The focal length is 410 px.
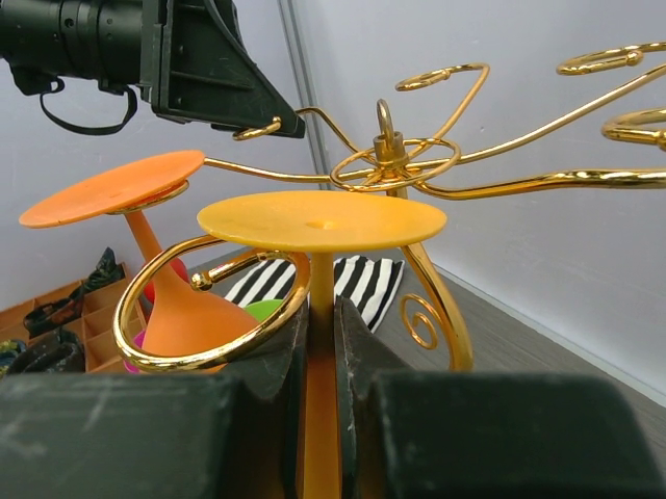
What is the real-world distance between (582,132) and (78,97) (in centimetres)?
78.1

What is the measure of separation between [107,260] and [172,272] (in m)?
0.701

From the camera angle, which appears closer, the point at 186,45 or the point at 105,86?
the point at 186,45

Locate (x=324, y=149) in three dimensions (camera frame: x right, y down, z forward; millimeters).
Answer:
(-7, -240, 932)

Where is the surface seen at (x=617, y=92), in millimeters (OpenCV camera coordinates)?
(243, -136, 338)

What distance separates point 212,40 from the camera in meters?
0.246

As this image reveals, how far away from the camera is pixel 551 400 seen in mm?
33

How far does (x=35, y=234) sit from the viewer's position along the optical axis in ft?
2.495

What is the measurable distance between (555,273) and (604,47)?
0.247 m

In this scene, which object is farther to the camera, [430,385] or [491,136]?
[491,136]

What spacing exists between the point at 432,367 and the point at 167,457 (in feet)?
1.625

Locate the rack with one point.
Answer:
[387,155]

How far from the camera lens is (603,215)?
40.4cm

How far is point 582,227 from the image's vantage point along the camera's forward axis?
43.0 cm

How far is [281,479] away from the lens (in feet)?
0.223

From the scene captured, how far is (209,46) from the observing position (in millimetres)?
247

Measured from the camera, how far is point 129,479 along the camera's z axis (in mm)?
29

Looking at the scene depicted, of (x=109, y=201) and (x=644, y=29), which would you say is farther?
(x=644, y=29)
